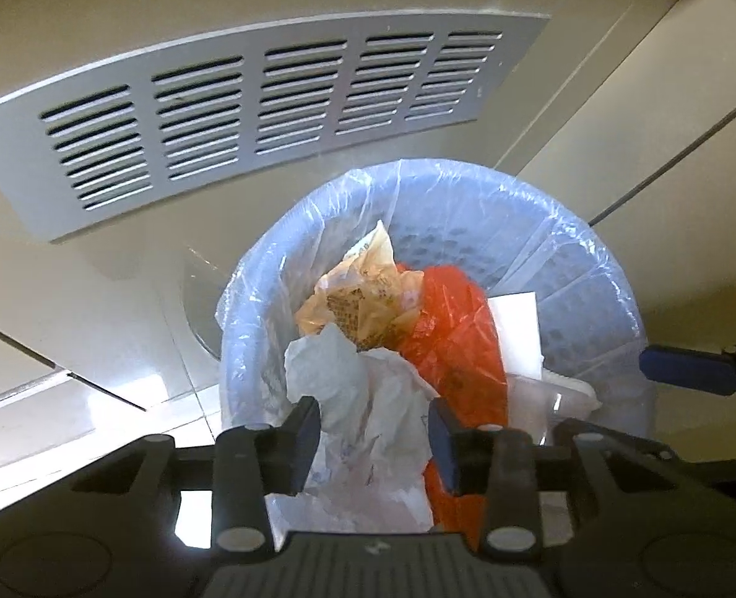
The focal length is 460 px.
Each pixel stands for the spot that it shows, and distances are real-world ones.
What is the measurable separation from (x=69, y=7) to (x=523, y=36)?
0.179 meters

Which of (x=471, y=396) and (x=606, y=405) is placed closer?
(x=471, y=396)

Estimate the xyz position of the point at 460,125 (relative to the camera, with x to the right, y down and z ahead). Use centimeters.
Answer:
(5.1, -9.6, 23.9)

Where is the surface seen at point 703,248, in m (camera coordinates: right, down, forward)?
(0.212, -0.032, 0.235)

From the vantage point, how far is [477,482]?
0.102 meters

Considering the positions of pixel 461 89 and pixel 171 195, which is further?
pixel 461 89

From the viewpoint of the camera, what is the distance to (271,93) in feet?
0.490

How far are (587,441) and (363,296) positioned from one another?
6.37 inches

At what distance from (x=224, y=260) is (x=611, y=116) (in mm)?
268

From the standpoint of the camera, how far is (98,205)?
15.6cm

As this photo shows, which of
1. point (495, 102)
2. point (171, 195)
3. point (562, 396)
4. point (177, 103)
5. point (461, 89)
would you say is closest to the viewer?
point (177, 103)

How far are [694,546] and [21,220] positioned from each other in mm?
207

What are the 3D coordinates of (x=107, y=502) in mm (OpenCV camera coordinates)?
(-45, 35, 65)

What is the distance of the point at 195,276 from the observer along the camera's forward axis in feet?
0.868

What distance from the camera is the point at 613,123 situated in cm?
26.2

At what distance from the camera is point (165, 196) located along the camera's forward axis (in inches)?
6.93

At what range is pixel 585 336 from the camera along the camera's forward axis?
0.278 meters

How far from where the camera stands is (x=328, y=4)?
0.396 ft

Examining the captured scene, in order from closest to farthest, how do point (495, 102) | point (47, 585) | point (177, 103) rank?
point (47, 585), point (177, 103), point (495, 102)

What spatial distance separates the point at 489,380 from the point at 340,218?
11.6 centimetres

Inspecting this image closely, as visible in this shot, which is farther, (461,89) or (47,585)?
(461,89)

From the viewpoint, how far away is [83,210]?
0.153 m

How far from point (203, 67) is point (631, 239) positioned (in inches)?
11.40
